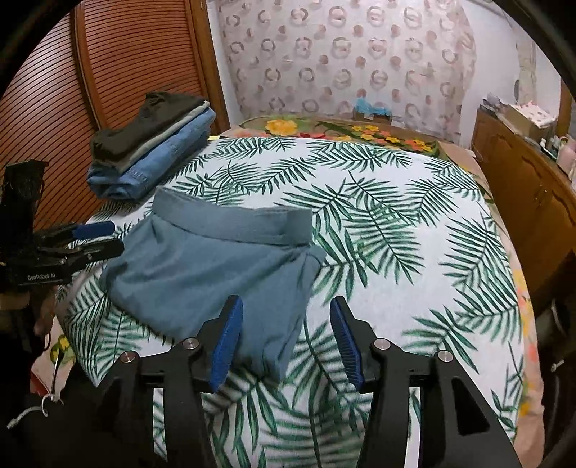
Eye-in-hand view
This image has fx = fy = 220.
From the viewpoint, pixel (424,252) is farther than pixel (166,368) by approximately 5.4 in.
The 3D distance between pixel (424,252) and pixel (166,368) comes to 9.1 in.
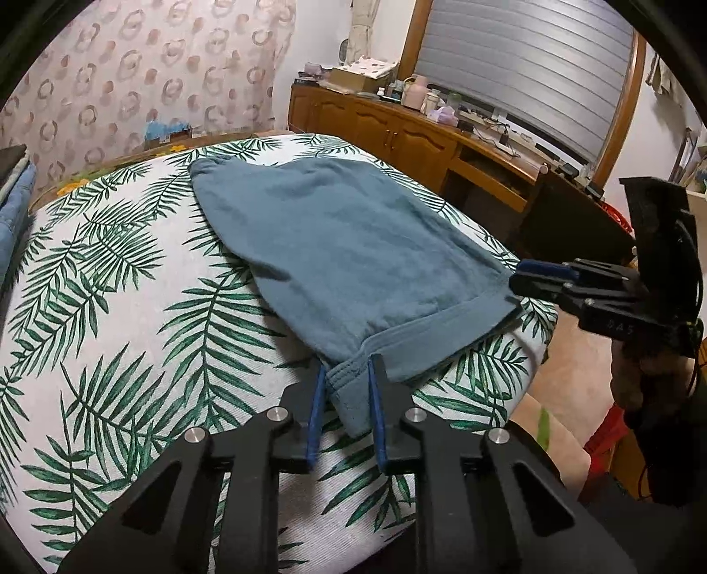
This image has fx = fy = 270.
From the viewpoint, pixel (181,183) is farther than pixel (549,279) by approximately 3.0 in.
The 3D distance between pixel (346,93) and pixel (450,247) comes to 66.8 in.
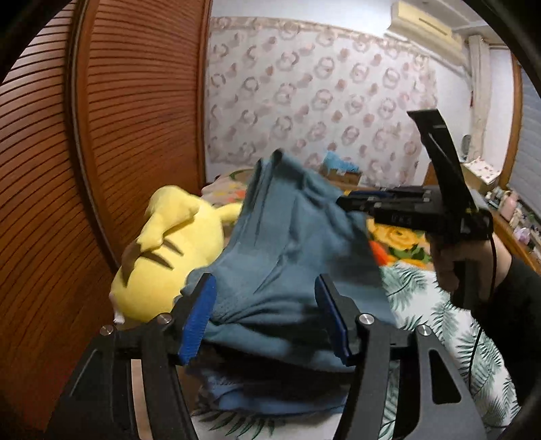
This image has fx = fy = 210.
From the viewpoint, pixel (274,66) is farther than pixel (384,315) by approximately 50.8 in.
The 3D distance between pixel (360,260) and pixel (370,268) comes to 0.4 in.
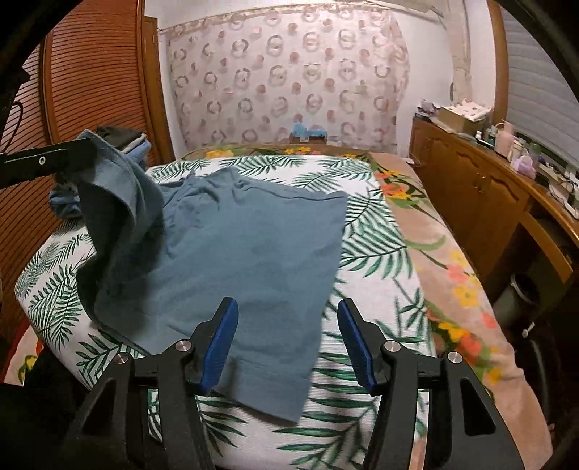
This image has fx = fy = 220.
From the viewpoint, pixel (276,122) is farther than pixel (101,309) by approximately 69.2 in.
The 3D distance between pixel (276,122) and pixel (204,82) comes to 32.6 in.
